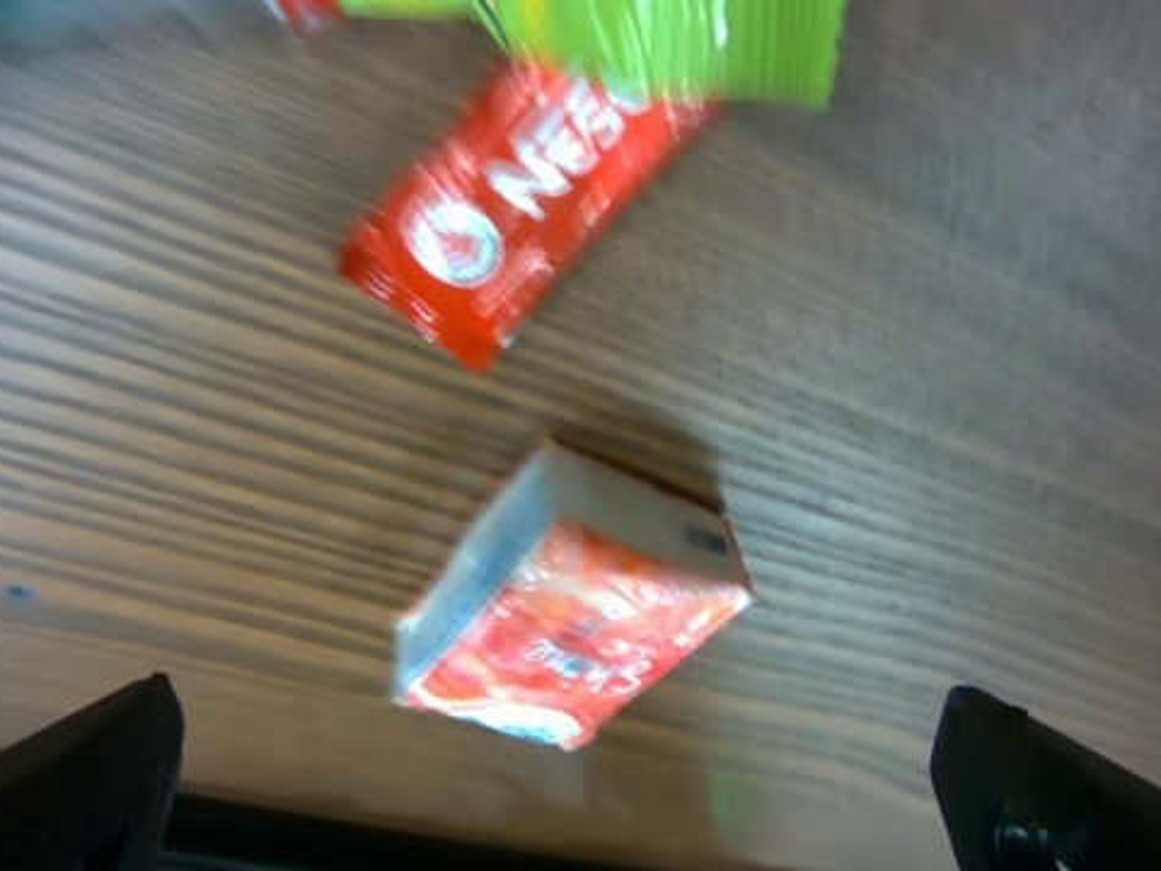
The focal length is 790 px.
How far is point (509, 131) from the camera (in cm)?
11.7
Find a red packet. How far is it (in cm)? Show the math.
Pixel: (555, 148)
Endpoints: (456, 130), (585, 244)
Size in pixels = sqrt((585 - 456)^2 + (244 - 130)^2) = 172 px
Physical size ≈ 2.7 cm
Distance = focal length * physical size / size in pixels = 790 * 2.7 / 172 = 12.4 cm
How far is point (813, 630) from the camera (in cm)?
21.3
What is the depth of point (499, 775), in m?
0.26
